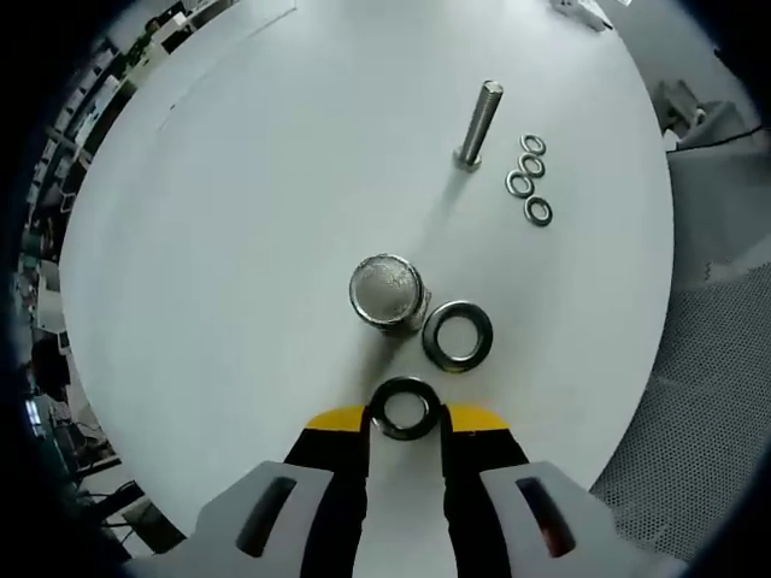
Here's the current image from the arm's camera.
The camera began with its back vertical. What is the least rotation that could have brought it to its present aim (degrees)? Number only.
82
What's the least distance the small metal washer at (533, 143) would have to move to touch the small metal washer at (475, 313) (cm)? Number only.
10.8
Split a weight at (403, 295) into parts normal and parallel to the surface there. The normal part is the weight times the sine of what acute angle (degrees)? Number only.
88
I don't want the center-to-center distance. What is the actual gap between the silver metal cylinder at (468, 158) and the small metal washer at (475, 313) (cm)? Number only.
7.6
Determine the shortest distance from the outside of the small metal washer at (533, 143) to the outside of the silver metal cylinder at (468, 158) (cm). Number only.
3.8
